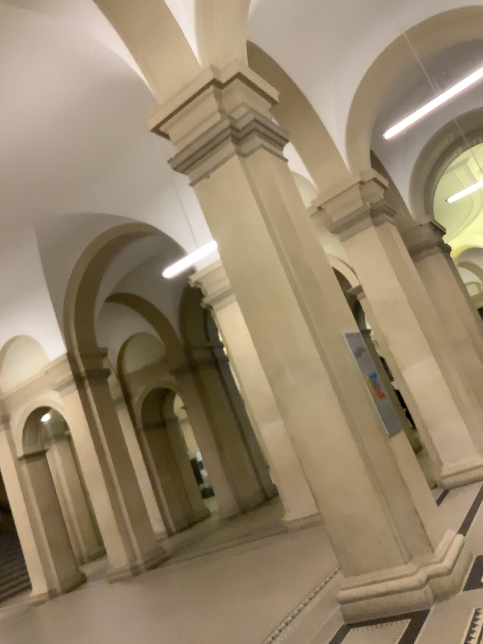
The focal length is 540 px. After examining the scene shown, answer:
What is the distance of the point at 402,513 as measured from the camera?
4.20 m

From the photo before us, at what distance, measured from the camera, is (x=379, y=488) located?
13.8 ft

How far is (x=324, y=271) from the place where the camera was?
4855 mm

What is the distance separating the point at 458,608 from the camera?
3.66 meters

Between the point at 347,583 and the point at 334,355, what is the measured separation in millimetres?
1791

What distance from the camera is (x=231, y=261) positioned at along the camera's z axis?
4.87 m

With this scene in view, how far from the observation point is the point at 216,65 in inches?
192

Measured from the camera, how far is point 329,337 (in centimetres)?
452

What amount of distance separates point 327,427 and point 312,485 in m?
0.51

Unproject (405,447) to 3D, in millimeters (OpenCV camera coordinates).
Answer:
(1391, 1119, 4566)

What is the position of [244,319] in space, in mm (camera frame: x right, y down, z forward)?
(34, 38, 4828)

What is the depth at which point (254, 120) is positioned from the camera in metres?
4.98

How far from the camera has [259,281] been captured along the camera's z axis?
4715mm

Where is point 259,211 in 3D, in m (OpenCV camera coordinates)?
(0.17, -0.92, 4.77)

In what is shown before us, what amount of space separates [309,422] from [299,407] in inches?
5.9
